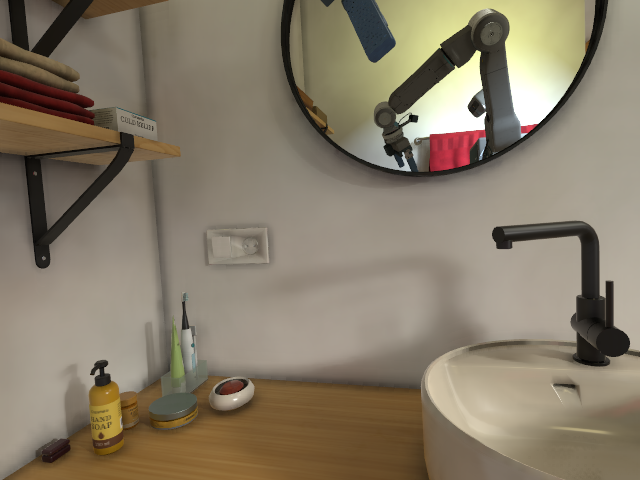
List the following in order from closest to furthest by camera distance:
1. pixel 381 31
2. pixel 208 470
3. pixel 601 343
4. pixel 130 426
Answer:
pixel 381 31, pixel 601 343, pixel 208 470, pixel 130 426

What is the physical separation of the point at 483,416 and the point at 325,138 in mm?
589

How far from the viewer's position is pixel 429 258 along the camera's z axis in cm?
82.6

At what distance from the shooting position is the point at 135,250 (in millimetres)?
921

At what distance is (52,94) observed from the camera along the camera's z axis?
53.0 cm

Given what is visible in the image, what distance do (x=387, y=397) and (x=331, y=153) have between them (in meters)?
0.538

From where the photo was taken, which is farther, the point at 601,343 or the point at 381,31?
the point at 601,343

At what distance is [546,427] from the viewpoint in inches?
24.44

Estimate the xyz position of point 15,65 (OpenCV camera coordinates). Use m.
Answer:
(-0.376, -0.215, 0.481)

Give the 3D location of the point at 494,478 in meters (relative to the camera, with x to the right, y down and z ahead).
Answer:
(0.182, 0.249, 0.407)

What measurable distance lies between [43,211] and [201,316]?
42.3cm

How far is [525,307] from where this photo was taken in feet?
2.576

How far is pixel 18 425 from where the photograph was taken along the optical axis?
648 millimetres

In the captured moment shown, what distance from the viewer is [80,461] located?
65.7 cm

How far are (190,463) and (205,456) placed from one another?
0.084 feet

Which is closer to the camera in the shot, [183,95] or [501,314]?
[501,314]

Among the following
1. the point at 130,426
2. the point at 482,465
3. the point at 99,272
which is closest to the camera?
the point at 482,465

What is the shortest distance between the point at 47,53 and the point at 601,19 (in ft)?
3.144

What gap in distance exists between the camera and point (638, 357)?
0.649m

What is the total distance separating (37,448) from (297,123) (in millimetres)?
790

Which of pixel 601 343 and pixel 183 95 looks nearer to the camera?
pixel 601 343

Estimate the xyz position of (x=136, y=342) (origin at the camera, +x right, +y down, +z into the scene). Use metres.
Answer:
(-0.430, 0.240, 0.914)

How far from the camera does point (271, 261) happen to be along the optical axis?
0.921 metres
